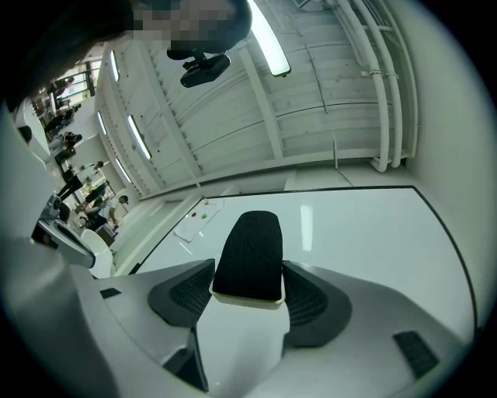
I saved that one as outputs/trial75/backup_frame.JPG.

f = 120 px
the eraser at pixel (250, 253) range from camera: 10cm
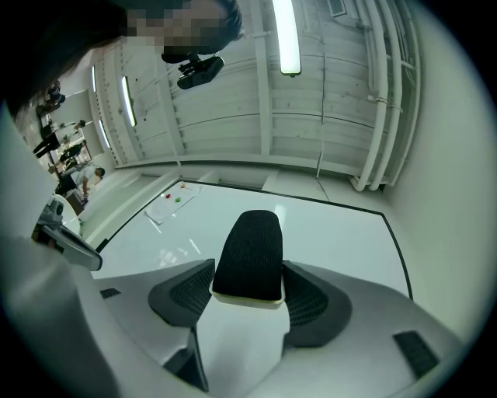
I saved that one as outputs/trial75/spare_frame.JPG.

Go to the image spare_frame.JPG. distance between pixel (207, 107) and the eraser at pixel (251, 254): 205cm
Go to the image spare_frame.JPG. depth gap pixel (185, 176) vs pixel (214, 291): 194cm
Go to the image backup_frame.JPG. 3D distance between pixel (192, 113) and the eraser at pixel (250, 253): 230cm
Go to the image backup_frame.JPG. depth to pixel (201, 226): 53cm
